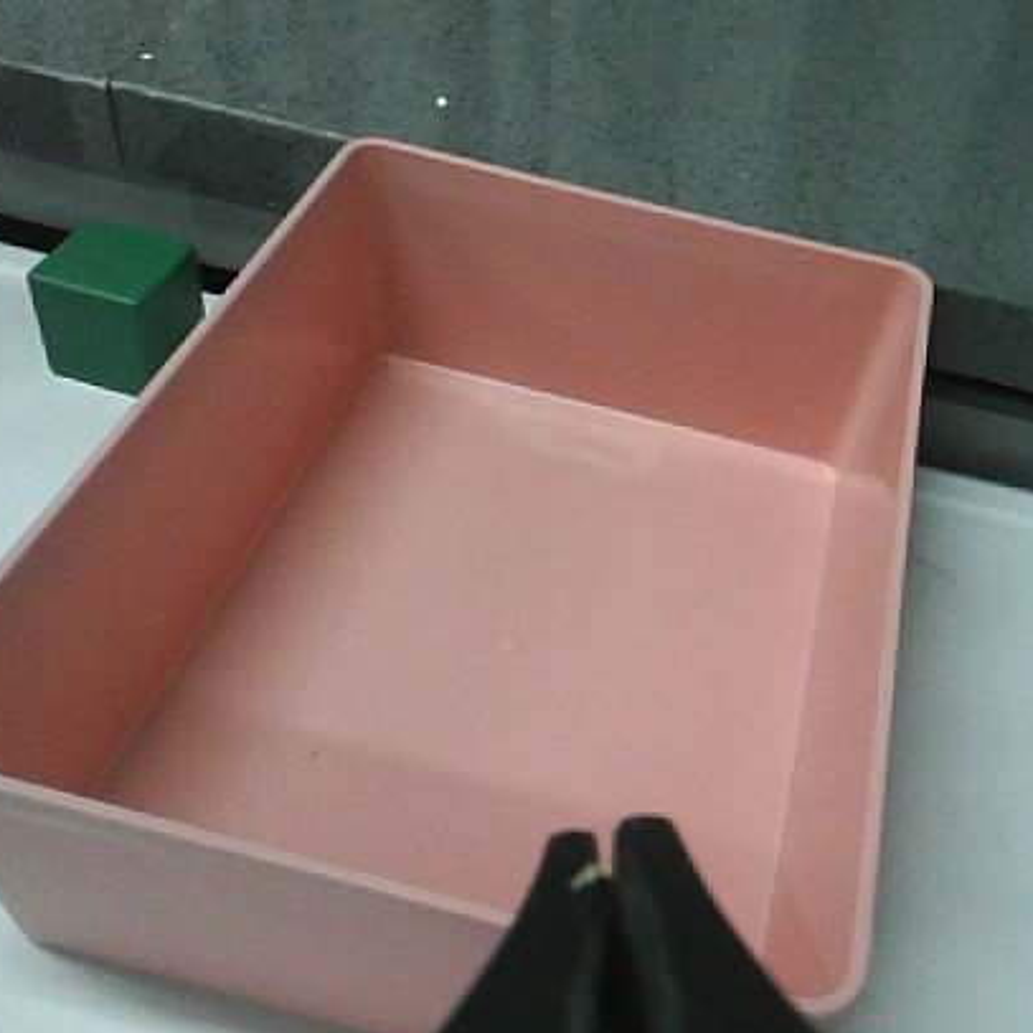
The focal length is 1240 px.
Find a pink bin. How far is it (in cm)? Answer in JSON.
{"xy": [491, 539], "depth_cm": 48.9}
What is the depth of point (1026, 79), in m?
0.640
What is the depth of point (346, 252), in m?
0.495
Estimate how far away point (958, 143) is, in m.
0.580
